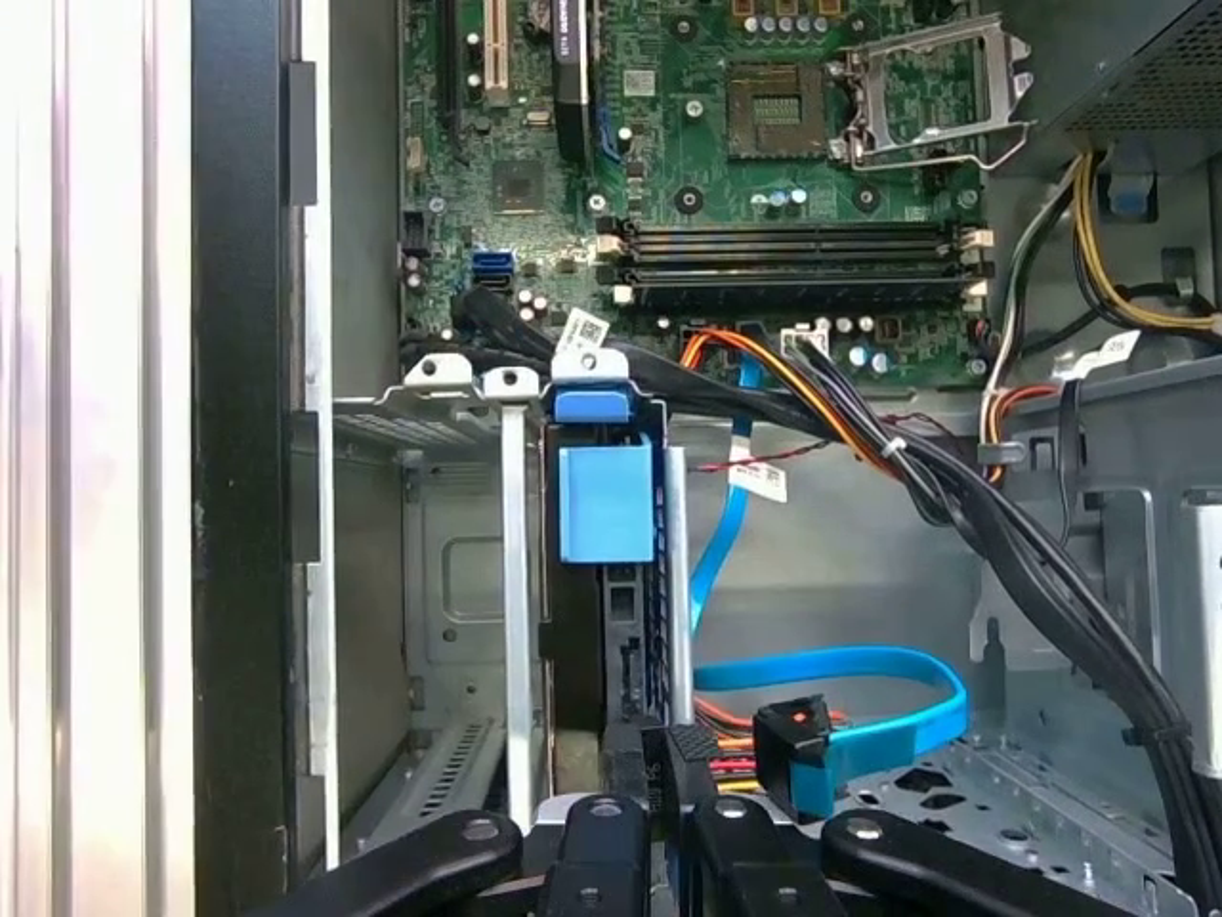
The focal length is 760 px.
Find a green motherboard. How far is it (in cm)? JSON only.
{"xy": [690, 67], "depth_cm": 31.8}
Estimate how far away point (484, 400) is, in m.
0.175
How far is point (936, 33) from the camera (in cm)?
31.0
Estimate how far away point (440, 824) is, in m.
0.108
